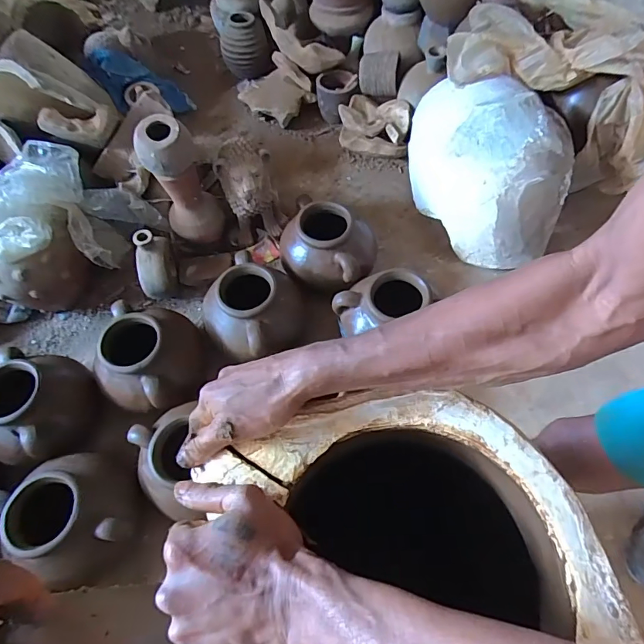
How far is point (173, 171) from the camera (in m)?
1.147
